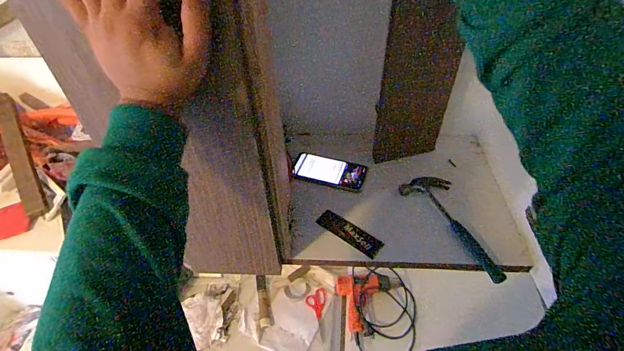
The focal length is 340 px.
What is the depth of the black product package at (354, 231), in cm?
66.4
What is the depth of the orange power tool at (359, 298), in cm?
112.9
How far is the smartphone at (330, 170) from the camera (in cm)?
76.8
